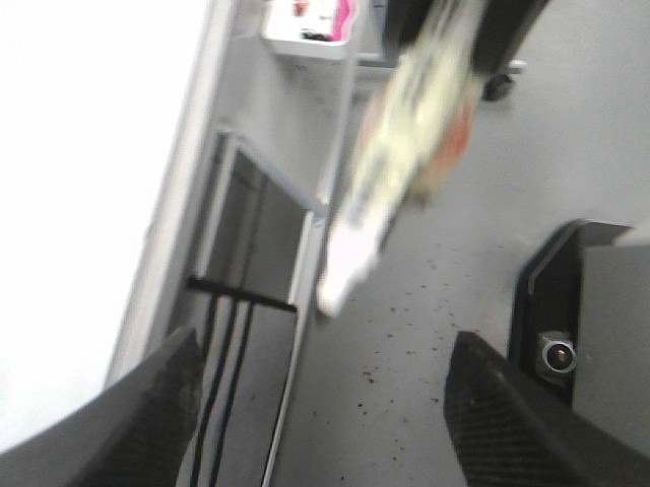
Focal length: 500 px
Taking 70 cm as the threshold, is pixel <176, 99> beyond it from the camera? True or false? False
Calculate the distance from pixel <114, 102> to pixel <326, 324>. Give it in cm. 85.6 cm
What's the z-distance of pixel <585, 255> from the camera? Give it in cm. 86.2 cm
How much is the distance from pixel <58, 211> to pixel <432, 411>? Give it in cm. 89.2 cm
